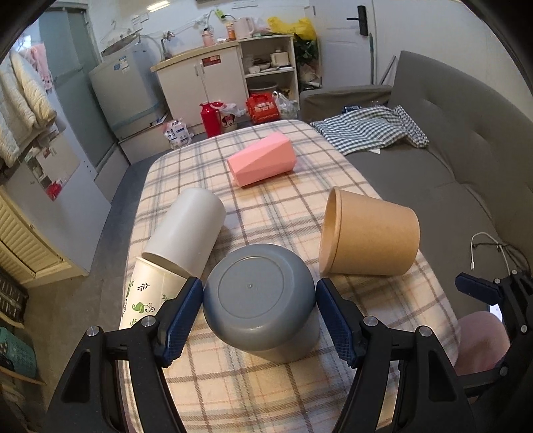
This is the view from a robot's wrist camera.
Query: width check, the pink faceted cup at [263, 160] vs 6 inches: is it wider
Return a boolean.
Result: False
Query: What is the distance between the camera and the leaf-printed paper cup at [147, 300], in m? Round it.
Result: 0.16 metres
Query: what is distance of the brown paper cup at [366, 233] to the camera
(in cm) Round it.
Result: 15 centimetres
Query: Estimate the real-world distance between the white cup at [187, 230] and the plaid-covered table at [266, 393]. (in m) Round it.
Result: 0.18 metres
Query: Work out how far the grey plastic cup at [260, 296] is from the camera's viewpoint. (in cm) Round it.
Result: 10 centimetres
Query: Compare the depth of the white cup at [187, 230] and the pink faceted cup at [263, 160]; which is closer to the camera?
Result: The white cup
